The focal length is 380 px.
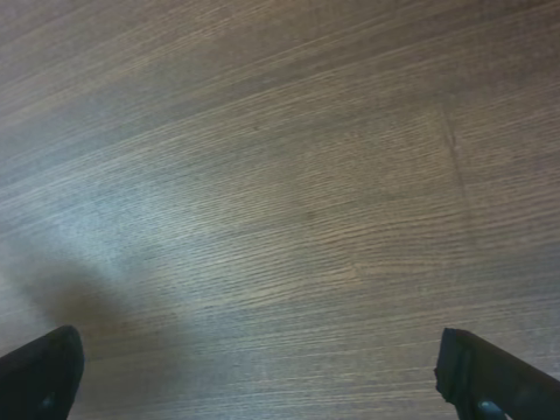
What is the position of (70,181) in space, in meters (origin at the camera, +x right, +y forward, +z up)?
(-0.180, 0.316, 0.024)

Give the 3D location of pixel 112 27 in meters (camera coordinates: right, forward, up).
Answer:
(-0.145, 0.318, 0.158)

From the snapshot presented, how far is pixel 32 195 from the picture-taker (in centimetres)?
32.5

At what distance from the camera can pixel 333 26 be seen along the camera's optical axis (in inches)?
10.58

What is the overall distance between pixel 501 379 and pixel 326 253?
7.17 inches

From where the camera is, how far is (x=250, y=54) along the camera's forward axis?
28.3cm

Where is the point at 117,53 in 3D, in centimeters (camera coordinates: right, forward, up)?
(-13.9, 31.5, 13.4)

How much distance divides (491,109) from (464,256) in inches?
3.66

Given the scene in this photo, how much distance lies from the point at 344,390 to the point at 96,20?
35.8 cm

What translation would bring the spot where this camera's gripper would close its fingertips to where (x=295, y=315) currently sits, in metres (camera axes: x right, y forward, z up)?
(0.014, 0.164, -0.037)

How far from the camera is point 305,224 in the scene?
0.860 ft

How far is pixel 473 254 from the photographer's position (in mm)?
234

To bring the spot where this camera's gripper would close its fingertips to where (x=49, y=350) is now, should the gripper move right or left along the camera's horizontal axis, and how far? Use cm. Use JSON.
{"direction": "left", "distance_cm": 4.6}

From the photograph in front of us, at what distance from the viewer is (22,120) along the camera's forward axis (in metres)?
0.336

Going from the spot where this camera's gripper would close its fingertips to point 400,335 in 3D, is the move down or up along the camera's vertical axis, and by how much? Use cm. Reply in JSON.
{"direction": "down", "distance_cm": 4.4}

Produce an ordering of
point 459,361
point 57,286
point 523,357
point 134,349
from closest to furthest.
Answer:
point 459,361, point 523,357, point 134,349, point 57,286

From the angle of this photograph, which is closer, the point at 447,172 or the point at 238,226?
the point at 447,172

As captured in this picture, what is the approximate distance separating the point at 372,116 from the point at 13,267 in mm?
327

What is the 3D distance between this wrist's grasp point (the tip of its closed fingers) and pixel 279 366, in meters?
0.179

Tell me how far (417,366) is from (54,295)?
28.6cm

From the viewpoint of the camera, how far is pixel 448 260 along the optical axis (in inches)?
9.36

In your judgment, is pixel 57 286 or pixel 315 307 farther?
pixel 57 286

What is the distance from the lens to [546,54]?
23.4 centimetres

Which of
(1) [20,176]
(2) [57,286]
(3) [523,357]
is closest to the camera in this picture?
(3) [523,357]

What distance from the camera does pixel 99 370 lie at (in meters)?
0.293

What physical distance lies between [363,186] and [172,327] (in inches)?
6.84

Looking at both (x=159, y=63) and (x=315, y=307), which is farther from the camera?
(x=159, y=63)
